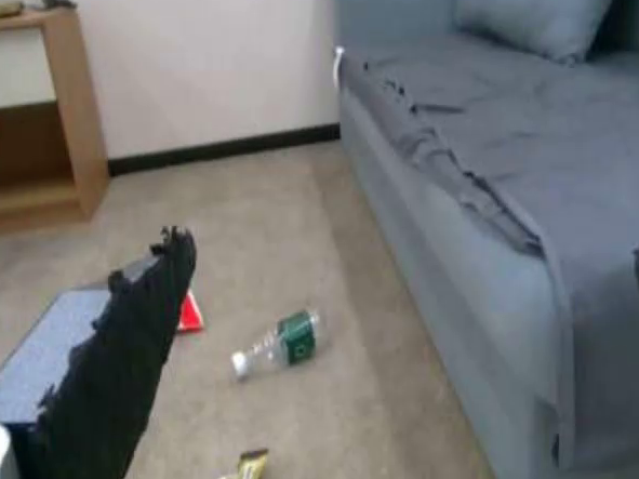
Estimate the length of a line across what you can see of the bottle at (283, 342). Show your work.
Real size ≈ 16.9 cm
Edge pixels: (231, 360), (322, 329)
Size in the image = √((322 - 231)² + (360 - 329)²) = 96 px
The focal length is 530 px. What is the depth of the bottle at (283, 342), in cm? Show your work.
Depth = focal length · real size / size in the image = 530 · 16.9 / 96 = 93.3 cm
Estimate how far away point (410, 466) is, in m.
0.779
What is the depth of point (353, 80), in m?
1.361
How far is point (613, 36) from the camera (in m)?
1.344
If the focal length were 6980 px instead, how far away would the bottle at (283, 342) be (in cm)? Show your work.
Depth = focal length · real size / size in the image = 6980 · 16.9 / 96 = 1228.8 cm
